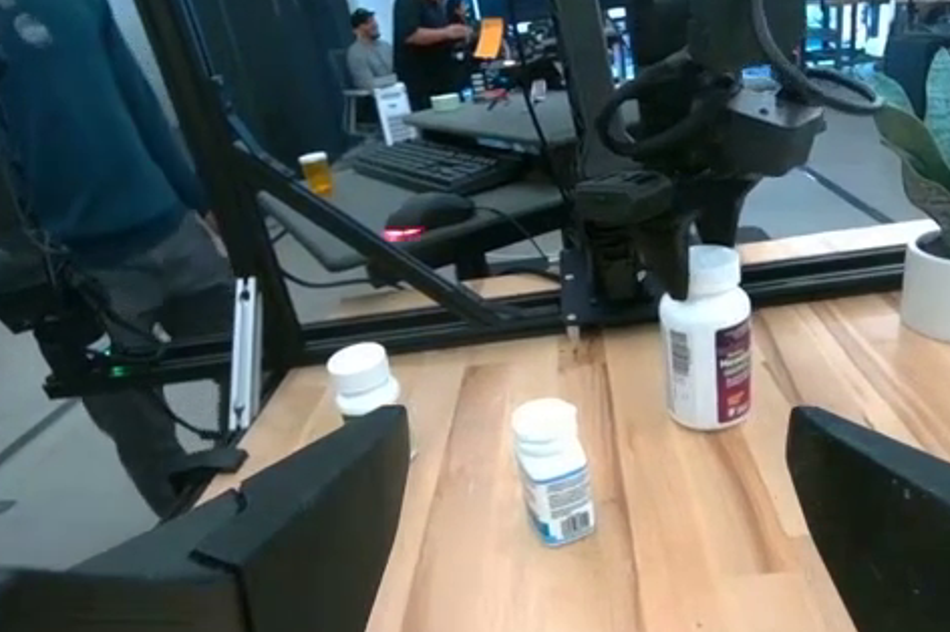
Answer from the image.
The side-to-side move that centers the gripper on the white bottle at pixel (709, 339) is 0.103 meters right.
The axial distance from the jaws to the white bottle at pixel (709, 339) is 0.327 meters.
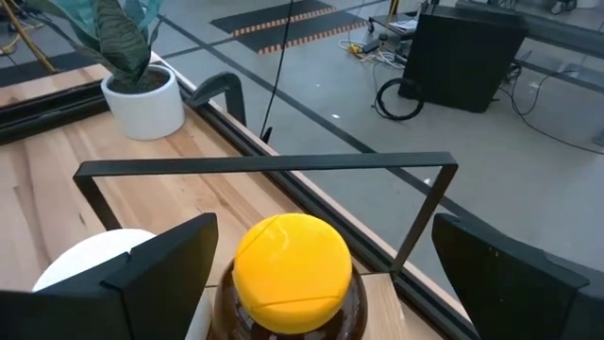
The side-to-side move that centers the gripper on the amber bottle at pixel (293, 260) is 0.013 meters left.
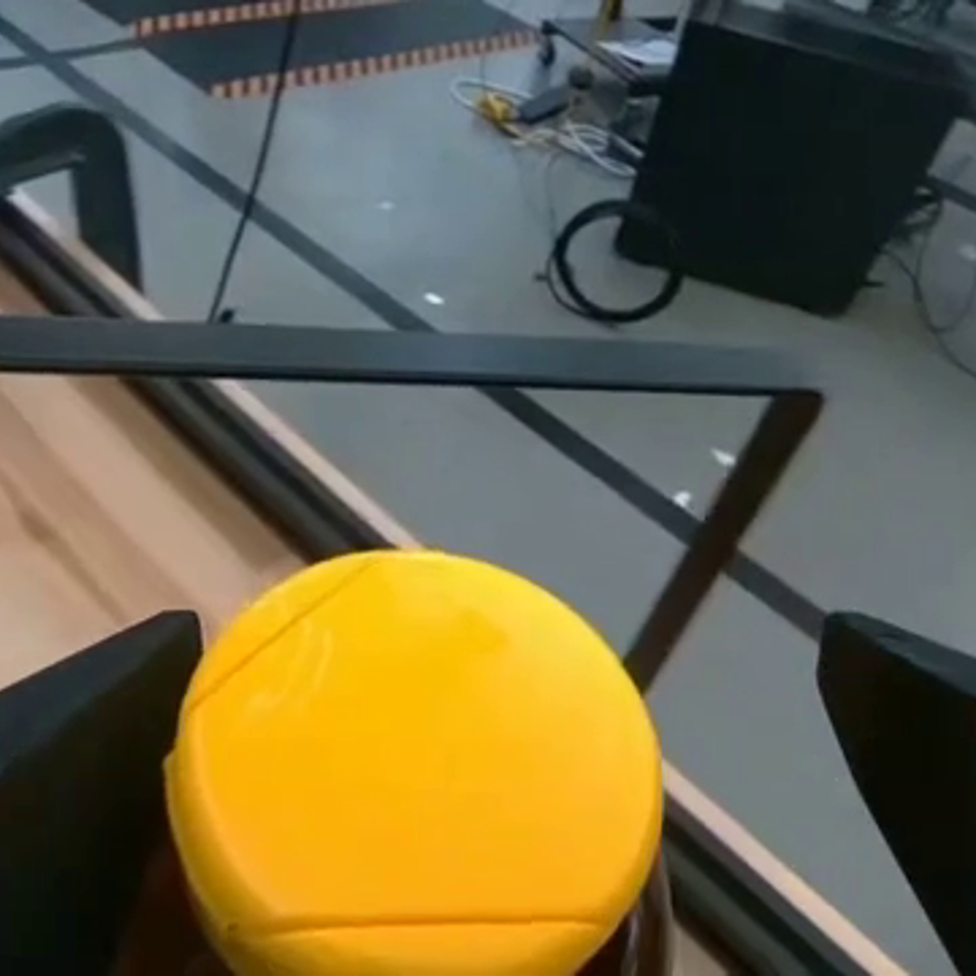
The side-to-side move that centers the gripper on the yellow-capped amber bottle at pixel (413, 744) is 0.013 meters left.
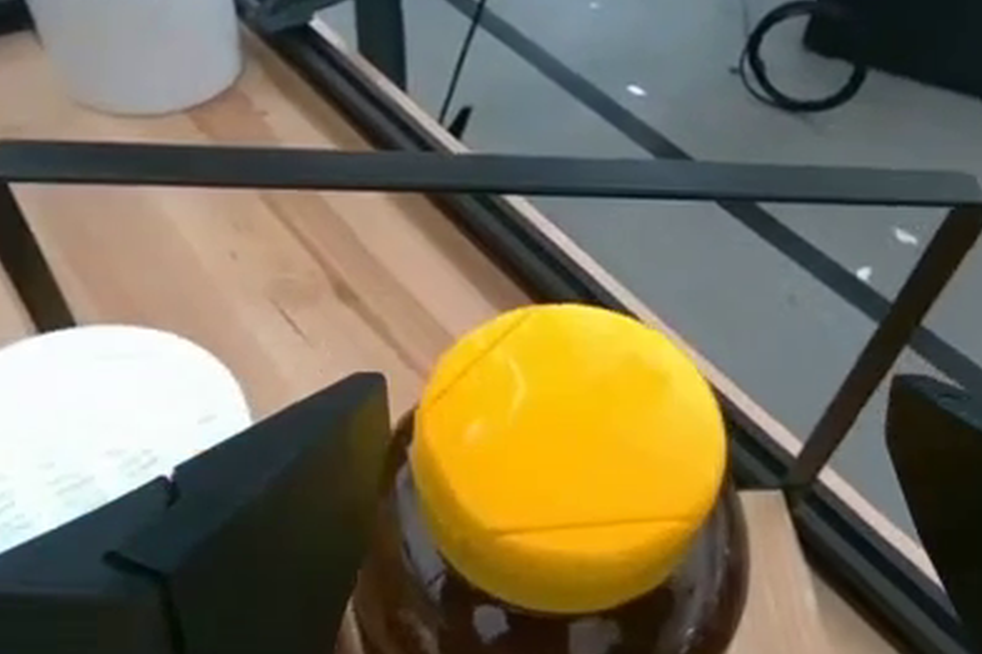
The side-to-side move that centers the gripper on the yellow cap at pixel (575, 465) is 0.010 meters left.
